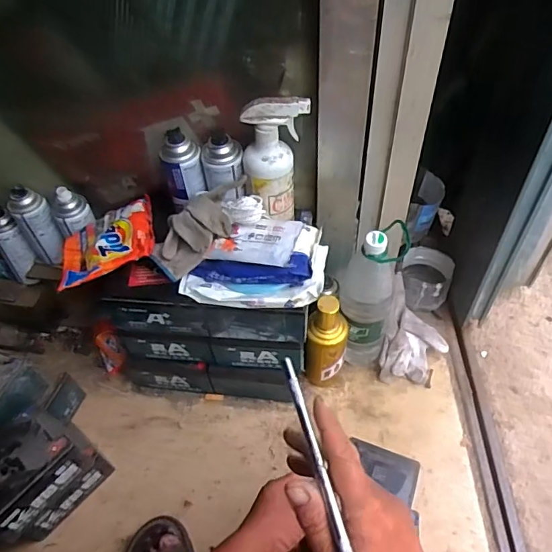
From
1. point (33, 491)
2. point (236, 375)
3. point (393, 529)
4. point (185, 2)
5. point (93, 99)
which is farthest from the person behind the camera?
point (236, 375)

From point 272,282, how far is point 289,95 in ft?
0.819

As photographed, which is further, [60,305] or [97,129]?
[60,305]

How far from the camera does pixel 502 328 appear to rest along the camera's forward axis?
0.966 meters

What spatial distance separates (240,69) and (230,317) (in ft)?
1.114

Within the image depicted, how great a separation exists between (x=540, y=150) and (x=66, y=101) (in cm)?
70.3

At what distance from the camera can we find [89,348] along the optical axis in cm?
95.2

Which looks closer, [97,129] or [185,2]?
[185,2]

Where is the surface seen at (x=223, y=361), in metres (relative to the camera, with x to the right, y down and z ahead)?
(-0.088, 0.144, 0.805)

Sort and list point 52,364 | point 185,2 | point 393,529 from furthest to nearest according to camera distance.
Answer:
point 52,364 > point 185,2 > point 393,529

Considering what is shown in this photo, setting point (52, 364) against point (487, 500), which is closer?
point (487, 500)

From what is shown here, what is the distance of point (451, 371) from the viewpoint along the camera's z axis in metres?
0.899

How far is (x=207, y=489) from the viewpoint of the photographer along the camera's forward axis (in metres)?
0.789

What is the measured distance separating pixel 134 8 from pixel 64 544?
0.777 metres

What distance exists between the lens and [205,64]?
24.69 inches

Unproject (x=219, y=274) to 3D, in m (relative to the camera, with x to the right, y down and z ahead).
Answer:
(-0.079, -0.002, 0.669)

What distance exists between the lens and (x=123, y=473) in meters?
0.816

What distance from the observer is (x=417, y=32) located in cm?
56.3

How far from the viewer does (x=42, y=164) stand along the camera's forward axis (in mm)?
832

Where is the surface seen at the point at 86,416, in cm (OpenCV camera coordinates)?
(-35.0, 25.8, 88.4)

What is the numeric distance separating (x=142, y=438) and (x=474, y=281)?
2.134 ft

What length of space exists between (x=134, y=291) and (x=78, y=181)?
10.64 inches

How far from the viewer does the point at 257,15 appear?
572mm
